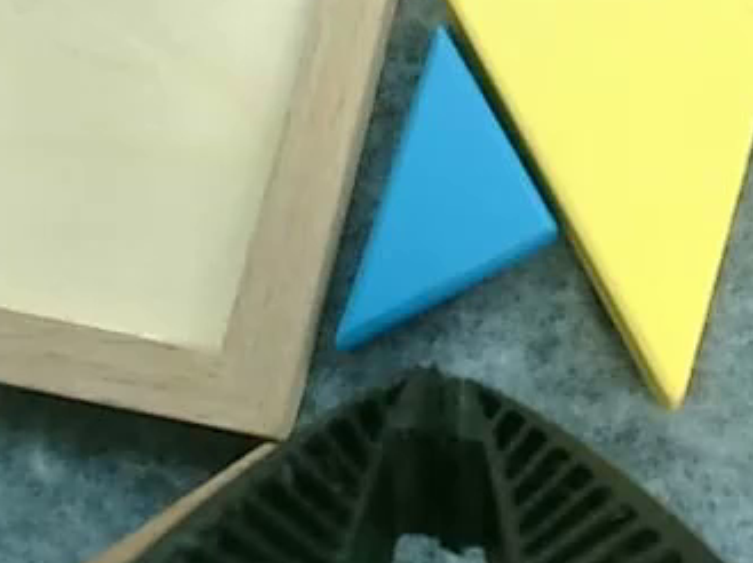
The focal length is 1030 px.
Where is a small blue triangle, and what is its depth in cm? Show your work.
Pixel: (465, 213)
Edges: (385, 187), (550, 240)
Size in pixels = √((550 − 385)² + (240 − 187)²) = 173 px
Actual size ≈ 2.4 cm
Depth = focal length × actual size ÷ size in pixels = 1030 × 2.4 ÷ 173 = 14.3 cm
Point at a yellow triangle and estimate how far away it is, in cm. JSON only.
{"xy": [623, 33], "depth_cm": 14.7}
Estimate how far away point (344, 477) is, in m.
0.105
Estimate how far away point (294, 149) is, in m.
0.143
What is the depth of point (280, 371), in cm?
13.6
